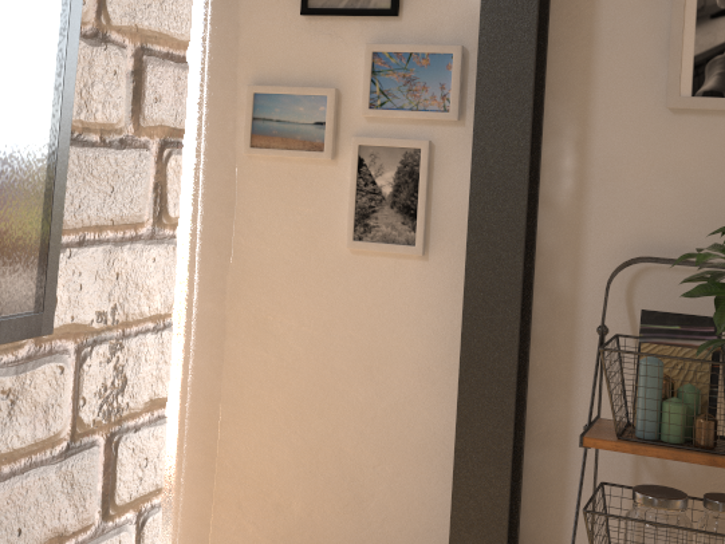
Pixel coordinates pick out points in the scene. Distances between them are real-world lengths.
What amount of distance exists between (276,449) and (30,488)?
7.80ft

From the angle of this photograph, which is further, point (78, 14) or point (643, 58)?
point (643, 58)

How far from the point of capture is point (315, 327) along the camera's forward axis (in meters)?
3.08

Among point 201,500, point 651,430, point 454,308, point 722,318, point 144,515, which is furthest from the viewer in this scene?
point 201,500

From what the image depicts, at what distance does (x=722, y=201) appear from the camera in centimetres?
273

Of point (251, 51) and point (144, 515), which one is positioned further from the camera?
point (251, 51)

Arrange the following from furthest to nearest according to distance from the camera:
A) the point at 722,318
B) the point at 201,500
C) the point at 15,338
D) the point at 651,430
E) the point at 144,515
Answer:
1. the point at 201,500
2. the point at 651,430
3. the point at 722,318
4. the point at 144,515
5. the point at 15,338

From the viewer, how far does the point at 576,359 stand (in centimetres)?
286

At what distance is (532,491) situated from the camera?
292 cm

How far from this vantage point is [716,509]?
242 cm

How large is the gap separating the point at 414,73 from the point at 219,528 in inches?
51.4

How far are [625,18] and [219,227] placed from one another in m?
1.14

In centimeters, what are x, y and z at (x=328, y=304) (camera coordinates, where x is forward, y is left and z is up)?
(306, 9, -8)

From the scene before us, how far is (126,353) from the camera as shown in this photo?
2.90ft

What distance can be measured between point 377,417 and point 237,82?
94 centimetres

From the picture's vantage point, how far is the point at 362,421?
305cm

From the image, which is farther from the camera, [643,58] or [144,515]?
[643,58]

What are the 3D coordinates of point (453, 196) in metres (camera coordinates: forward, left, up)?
(2.93, -0.22, 0.19)

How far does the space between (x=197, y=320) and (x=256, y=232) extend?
0.28 meters

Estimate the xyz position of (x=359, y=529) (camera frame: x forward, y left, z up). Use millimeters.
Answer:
(3077, 11, -643)

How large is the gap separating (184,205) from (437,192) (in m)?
0.69

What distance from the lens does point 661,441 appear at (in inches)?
99.0

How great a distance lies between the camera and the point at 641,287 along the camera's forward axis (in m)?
2.80
